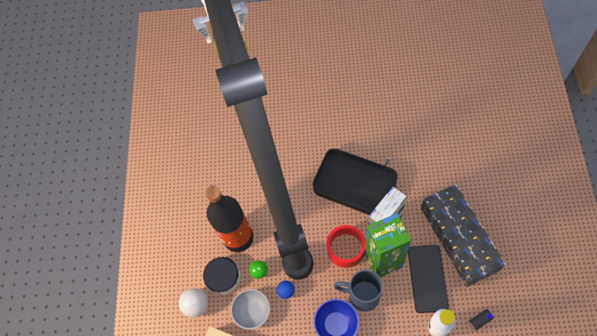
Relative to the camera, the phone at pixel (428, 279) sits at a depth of 137 cm.
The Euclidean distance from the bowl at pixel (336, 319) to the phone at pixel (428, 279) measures 23 cm.
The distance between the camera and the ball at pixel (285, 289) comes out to 135 cm.
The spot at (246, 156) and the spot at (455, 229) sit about 56 cm from each other.
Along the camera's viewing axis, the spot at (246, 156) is 155 cm out.
